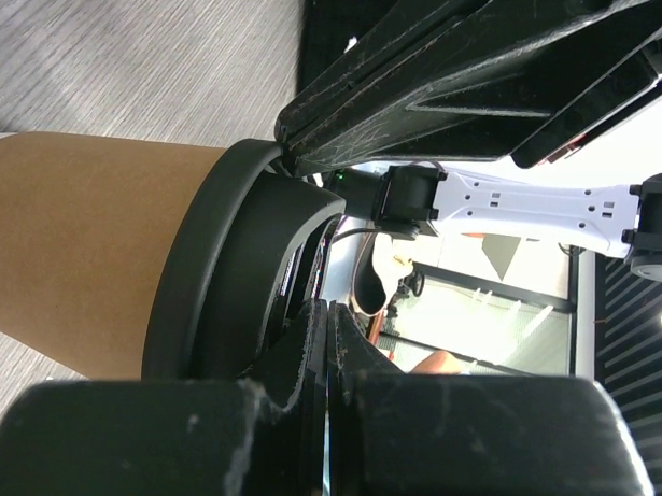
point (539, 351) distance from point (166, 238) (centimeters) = 484.0
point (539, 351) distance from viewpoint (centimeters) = 428.1
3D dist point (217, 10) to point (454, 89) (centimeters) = 17.0
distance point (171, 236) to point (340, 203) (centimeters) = 4.7
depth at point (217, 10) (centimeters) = 23.0
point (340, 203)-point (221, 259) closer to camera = point (221, 259)
